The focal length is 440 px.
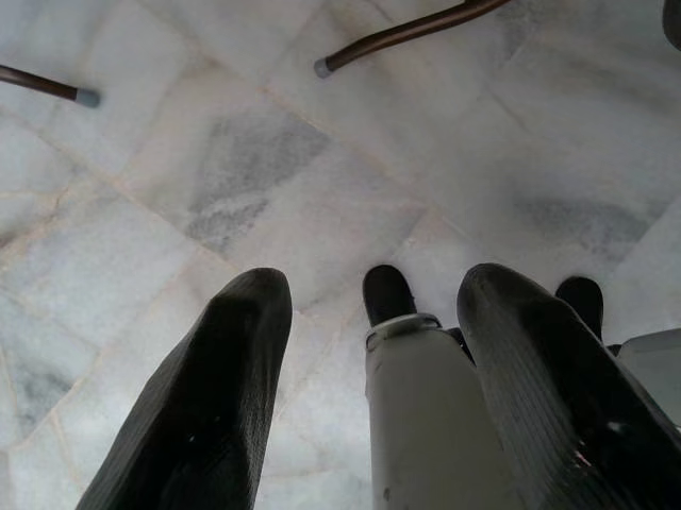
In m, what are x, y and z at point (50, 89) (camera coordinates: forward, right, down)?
(0.640, -0.439, -0.253)

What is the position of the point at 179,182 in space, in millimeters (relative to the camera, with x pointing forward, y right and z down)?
(686, -263, -121)

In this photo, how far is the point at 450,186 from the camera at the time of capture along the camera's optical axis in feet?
2.18

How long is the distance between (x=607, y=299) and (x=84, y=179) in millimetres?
845

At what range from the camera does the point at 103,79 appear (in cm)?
68.8

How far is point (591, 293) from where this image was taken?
0.64 meters

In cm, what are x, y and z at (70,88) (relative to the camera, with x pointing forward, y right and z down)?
(65.1, -41.6, -25.9)

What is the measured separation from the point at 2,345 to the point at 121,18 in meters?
0.57

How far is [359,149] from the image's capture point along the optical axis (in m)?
0.67

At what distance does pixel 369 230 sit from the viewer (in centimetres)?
67.2

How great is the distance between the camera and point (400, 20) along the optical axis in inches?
26.14

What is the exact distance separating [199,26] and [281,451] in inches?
27.06

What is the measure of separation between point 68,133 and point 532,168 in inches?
29.10

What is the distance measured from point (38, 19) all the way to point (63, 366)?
0.56 meters

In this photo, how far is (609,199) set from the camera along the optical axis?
25.79 inches

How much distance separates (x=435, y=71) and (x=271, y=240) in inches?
14.38

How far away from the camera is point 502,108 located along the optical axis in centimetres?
66.1

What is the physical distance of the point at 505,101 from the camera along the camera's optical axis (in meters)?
0.66
